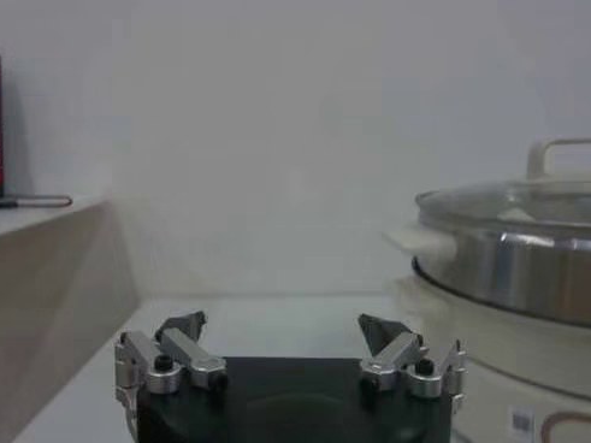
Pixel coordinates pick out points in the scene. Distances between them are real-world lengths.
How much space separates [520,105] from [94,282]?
847mm

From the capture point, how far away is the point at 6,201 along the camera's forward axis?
0.578m

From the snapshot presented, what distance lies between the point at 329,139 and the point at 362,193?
0.377ft

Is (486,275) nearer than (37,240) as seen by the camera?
Yes

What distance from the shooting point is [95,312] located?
771mm

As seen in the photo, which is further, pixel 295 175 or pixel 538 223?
pixel 295 175

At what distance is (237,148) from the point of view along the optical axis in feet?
2.399

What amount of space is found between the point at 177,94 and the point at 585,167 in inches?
28.48

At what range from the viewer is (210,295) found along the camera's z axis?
759mm

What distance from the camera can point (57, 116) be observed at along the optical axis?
0.739m

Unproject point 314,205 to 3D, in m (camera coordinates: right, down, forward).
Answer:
(0.034, -0.030, 0.737)

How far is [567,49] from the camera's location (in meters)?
0.679

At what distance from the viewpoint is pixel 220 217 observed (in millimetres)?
744

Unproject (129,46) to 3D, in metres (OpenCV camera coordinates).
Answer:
(-0.310, -0.326, 0.720)

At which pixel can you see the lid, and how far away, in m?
(537, 206), 0.340 m

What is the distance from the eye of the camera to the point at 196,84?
722 mm

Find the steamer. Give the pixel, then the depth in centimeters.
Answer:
(555, 272), 29.5 centimeters

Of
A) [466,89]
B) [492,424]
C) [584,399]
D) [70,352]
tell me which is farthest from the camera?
[70,352]

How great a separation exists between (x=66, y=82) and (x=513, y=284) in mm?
802
